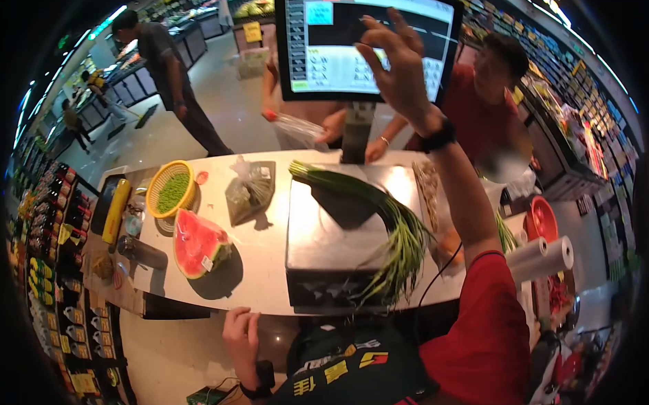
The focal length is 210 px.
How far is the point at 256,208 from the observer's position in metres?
0.670

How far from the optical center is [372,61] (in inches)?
8.28

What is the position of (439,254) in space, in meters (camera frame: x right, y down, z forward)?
(0.380, 0.169, 0.611)

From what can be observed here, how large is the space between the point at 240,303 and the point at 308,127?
0.686m

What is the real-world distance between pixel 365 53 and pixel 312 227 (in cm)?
39.1

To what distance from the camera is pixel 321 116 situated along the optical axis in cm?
80.4

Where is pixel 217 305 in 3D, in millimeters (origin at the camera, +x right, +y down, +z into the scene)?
(-345, 328, 562)

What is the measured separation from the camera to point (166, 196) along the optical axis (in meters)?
0.689

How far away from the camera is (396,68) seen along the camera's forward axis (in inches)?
7.77

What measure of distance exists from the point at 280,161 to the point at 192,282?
1.820 feet

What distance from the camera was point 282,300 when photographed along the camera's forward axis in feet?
1.895

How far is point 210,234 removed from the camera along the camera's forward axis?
1.743 ft

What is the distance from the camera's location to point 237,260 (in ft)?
2.017

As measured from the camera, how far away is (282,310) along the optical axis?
1.857 feet

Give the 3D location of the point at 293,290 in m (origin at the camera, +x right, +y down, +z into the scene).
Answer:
(-0.081, 0.227, 0.507)
